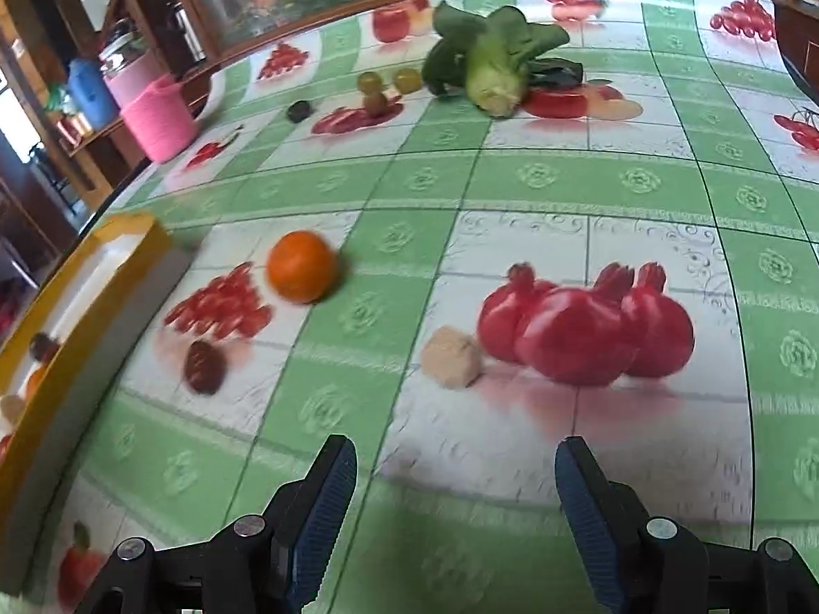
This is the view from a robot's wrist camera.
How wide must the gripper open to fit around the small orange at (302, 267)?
Roughly 3.2 centimeters.
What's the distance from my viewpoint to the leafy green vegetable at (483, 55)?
Roughly 25.8 centimeters.
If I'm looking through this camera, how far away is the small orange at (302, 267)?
Roughly 18.4 centimeters.
